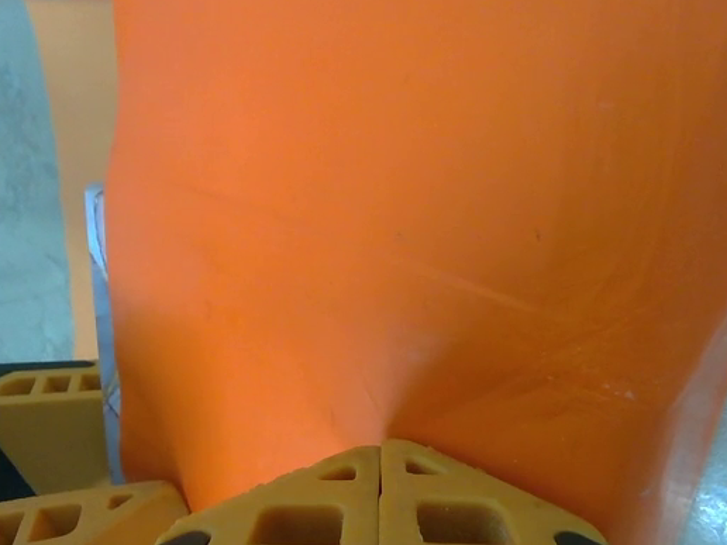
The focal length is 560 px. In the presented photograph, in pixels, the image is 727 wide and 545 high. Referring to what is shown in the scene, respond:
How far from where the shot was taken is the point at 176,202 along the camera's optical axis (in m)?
0.123

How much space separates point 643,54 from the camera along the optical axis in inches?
2.42

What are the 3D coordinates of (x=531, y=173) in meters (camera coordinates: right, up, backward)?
(0.022, 0.013, -0.071)

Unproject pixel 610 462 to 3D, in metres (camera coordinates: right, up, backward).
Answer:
(0.032, -0.025, -0.071)

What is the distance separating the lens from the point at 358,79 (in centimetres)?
8.7

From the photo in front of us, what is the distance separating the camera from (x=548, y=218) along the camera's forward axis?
71 mm

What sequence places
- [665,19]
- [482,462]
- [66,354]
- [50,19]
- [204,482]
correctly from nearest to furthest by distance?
1. [665,19]
2. [482,462]
3. [204,482]
4. [50,19]
5. [66,354]

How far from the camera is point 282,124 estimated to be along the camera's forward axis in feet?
0.325

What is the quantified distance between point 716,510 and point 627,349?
86mm

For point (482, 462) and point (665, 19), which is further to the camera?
point (482, 462)

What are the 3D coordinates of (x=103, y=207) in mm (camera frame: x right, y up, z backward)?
(-67, 17, -145)

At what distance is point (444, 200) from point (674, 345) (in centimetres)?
3.5

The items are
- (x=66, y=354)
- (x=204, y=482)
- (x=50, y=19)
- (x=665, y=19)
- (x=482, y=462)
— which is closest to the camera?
(x=665, y=19)

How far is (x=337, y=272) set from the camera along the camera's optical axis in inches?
3.76

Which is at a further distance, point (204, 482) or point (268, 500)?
point (204, 482)

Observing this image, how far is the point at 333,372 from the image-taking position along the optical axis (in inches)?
4.02

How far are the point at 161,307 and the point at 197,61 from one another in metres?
0.058

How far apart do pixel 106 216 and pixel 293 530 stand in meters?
0.103

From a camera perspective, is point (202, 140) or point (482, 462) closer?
point (482, 462)

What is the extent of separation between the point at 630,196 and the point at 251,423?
0.300ft

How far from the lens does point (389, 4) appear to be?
8.1cm

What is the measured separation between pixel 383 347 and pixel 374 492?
0.025 meters

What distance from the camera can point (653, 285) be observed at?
66 millimetres
